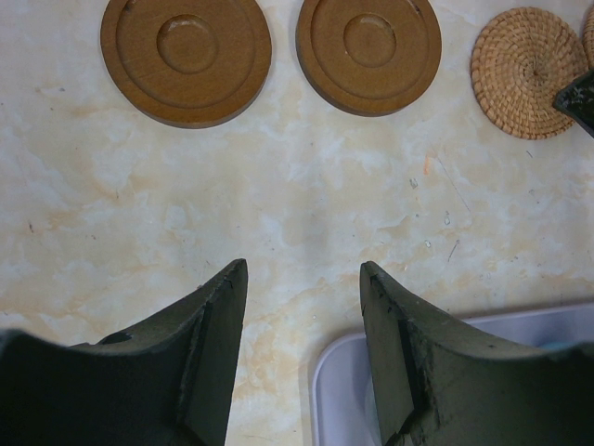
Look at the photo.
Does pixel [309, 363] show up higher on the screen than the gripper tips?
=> No.
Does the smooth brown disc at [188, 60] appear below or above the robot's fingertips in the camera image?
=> The smooth brown disc at [188, 60] appears above the robot's fingertips in the camera image.
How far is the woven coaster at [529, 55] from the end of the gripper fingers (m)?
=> The gap is 0.277 metres.
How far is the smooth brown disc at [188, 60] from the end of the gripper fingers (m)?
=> The gap is 0.177 metres.
